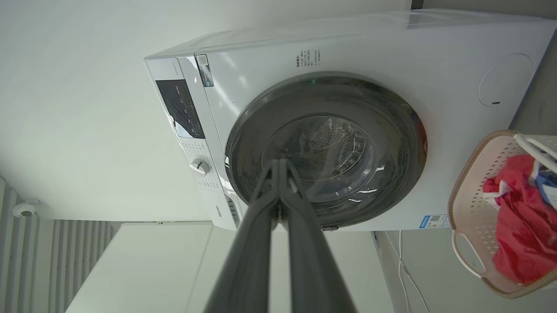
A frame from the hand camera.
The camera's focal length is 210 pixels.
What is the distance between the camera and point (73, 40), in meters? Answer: 1.015 meters
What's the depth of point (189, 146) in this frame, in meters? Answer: 0.584 meters
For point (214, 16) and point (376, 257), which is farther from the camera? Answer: Point (376, 257)
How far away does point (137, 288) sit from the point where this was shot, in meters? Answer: 1.415 meters
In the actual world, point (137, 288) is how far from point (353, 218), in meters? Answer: 1.582 meters
